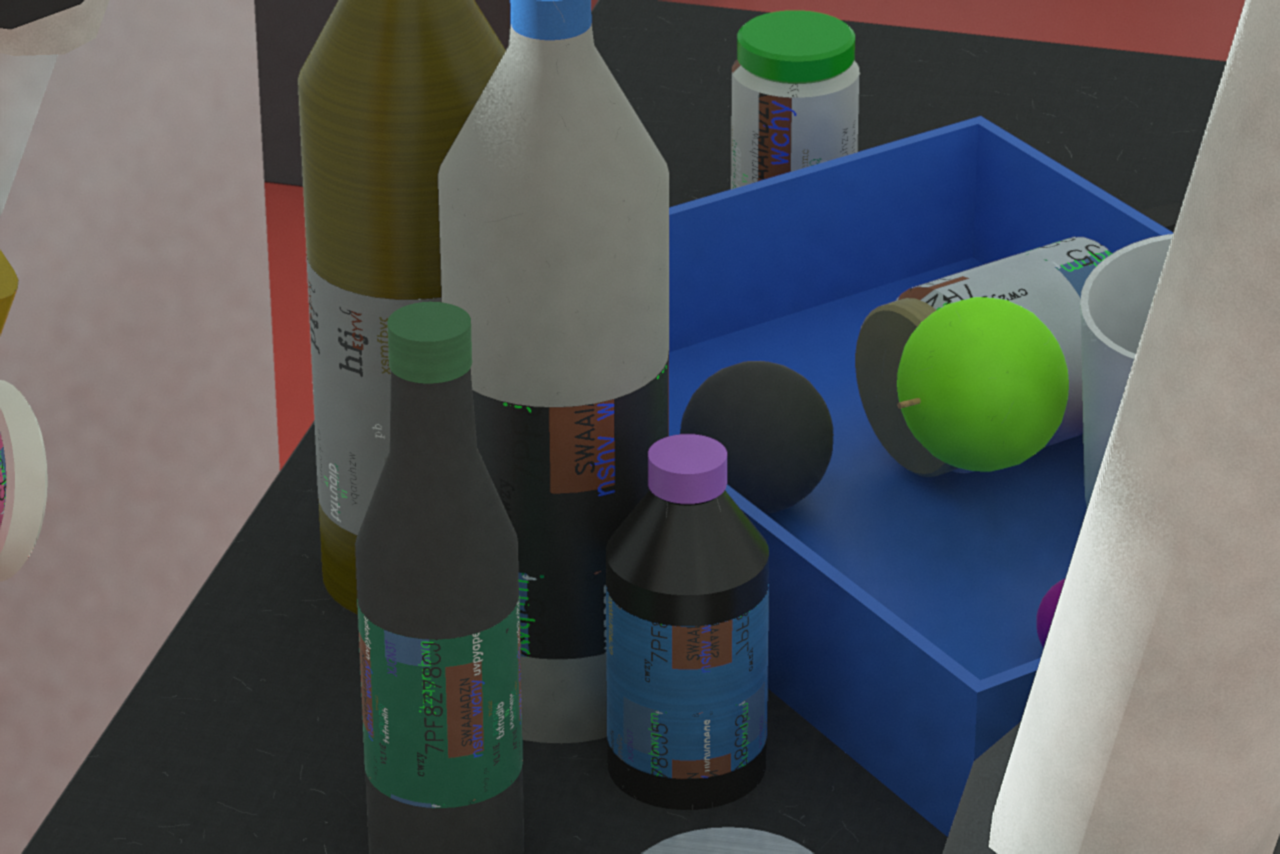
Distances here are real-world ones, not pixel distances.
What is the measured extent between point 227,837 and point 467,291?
0.233 m

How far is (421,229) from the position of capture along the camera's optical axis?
5.381 feet

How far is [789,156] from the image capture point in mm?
2015

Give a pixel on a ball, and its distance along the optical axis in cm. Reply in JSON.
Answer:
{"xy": [765, 431], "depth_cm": 176.3}

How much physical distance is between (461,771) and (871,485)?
1.132 ft

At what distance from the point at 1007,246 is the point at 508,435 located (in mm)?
464

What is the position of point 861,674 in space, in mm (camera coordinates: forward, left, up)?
(1623, -87, -97)

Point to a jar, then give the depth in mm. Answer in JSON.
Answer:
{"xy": [792, 94], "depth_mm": 1999}

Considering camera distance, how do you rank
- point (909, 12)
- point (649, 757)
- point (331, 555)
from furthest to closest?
point (909, 12) > point (331, 555) > point (649, 757)

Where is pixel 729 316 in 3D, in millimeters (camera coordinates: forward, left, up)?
(1943, -42, 52)

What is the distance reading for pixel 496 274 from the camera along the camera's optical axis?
155.7 cm

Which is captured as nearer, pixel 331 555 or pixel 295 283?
pixel 331 555

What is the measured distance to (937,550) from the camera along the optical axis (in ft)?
5.834

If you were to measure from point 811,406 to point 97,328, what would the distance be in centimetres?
55.3

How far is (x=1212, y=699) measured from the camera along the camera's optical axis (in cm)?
118.6

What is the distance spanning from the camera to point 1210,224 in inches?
44.49

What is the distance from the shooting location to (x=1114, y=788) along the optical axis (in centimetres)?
121.0

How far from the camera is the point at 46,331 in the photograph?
2.122m
